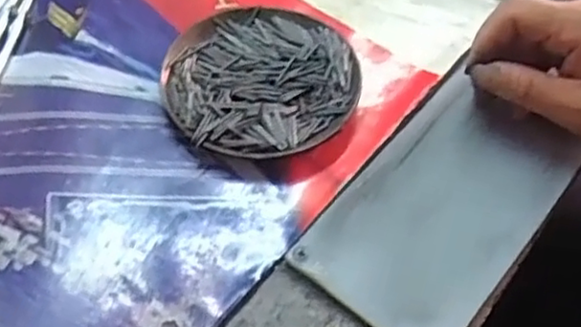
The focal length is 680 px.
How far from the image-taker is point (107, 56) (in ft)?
1.411

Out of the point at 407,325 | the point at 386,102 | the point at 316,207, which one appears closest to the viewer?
the point at 407,325

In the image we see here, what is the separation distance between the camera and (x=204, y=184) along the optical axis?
385mm

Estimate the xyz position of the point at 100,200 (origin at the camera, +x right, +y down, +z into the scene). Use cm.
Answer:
(-10.5, 2.0, 37.2)

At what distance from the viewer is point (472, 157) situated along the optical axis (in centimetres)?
39.0

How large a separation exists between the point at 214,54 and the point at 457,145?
0.159 metres

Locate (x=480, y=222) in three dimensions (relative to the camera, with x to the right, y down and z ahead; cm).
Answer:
(10.1, 3.2, 36.3)

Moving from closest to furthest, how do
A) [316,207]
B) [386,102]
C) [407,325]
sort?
1. [407,325]
2. [316,207]
3. [386,102]

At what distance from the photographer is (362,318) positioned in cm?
33.8

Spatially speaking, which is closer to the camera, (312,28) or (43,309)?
(43,309)

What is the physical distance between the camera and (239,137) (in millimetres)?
381

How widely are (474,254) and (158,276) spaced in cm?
16.4

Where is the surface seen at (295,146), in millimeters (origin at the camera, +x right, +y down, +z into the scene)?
(3, -9, 382)

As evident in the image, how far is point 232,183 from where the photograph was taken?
38.8cm

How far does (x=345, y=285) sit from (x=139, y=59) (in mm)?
198

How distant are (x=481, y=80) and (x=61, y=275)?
249mm

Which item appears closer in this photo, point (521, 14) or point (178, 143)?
point (521, 14)

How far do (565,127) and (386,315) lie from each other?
149 millimetres

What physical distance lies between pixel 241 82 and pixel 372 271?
0.465ft

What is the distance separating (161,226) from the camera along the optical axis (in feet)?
1.209

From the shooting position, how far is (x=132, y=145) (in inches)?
15.65

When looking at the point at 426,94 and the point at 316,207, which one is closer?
the point at 316,207

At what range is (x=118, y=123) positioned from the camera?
40.5cm
